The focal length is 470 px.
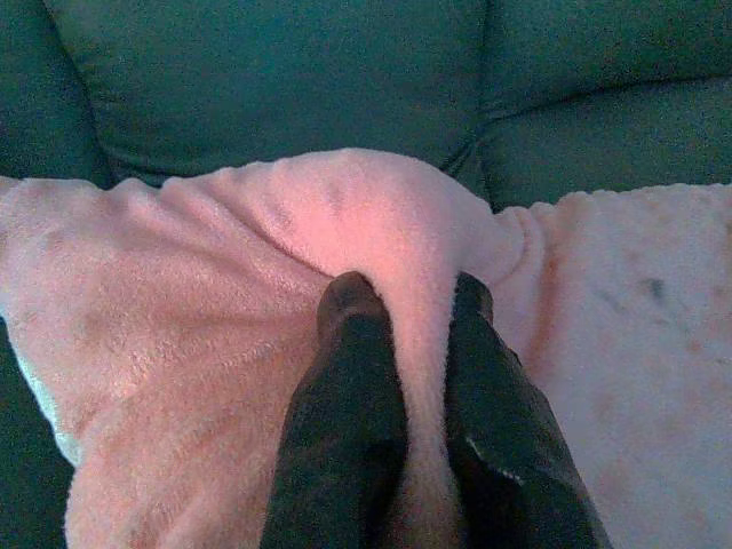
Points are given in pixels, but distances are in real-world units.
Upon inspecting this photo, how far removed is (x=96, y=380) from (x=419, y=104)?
0.55 meters

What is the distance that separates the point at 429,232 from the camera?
8.4cm

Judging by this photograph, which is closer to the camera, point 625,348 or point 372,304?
point 372,304

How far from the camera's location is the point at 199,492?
0.245ft

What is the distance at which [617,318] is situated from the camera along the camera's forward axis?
0.397 feet

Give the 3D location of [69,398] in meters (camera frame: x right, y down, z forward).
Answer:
(-0.062, 0.025, 0.094)

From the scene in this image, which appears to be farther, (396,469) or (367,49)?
(367,49)

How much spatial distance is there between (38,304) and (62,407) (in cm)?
2.7

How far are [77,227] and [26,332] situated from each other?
3.0 centimetres

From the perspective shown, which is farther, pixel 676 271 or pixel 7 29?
pixel 7 29

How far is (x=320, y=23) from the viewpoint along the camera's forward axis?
0.49 metres

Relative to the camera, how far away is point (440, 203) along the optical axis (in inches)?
3.74

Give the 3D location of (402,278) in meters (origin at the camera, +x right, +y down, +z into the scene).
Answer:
(0.005, 0.000, 0.076)

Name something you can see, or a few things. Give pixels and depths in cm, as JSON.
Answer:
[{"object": "pink fabric", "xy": [418, 262], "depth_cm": 7.8}]

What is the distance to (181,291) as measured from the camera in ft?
0.35

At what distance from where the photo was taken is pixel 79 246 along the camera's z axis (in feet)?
0.37

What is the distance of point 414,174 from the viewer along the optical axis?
0.10 metres

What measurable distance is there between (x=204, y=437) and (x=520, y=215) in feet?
0.34
